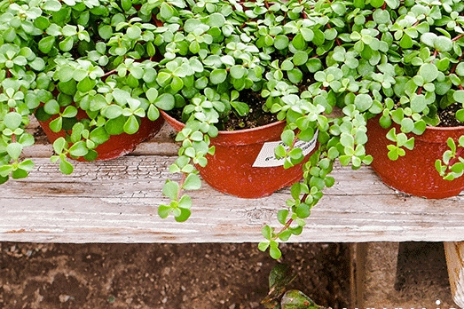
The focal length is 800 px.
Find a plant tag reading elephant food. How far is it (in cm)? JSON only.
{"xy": [271, 152], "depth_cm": 77.5}
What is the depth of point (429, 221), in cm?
80.5
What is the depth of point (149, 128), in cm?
87.1
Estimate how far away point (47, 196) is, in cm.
82.5
